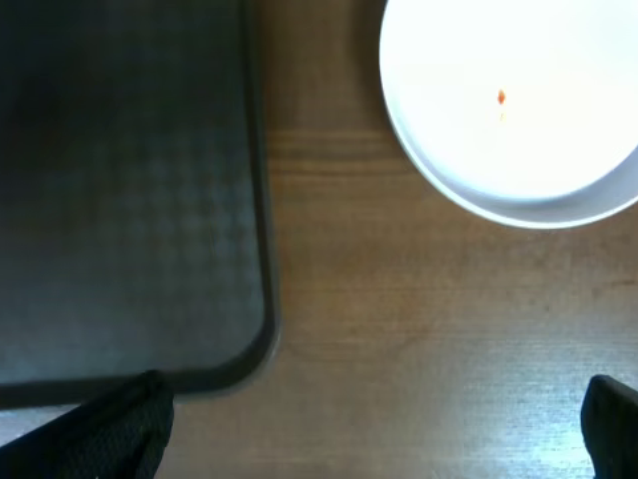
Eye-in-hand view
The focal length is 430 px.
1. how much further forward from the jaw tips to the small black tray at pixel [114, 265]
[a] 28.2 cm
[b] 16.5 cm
b
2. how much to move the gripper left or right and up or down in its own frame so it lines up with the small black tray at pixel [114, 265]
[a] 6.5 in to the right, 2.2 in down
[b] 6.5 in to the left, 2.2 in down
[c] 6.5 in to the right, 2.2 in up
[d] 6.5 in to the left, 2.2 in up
b
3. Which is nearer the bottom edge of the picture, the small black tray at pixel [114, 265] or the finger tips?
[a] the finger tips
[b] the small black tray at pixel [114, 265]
a
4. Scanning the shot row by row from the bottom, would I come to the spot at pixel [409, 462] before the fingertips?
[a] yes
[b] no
a
